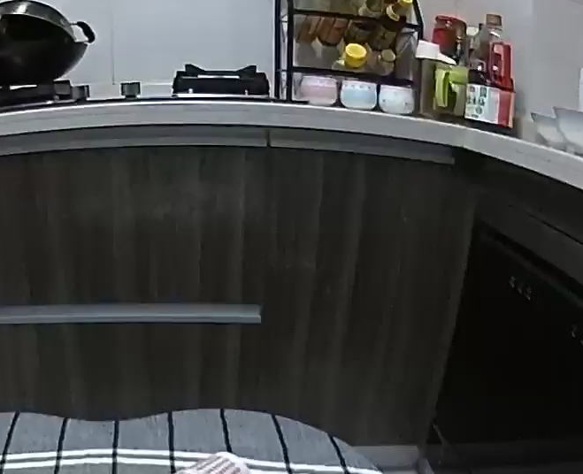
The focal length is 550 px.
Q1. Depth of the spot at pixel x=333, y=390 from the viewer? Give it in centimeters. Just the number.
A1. 113.9

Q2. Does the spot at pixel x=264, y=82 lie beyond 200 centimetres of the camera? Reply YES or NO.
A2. NO

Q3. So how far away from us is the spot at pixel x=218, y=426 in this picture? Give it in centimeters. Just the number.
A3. 58.5

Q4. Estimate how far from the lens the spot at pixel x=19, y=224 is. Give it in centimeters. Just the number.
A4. 94.6

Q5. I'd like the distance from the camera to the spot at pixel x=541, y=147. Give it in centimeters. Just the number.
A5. 76.6

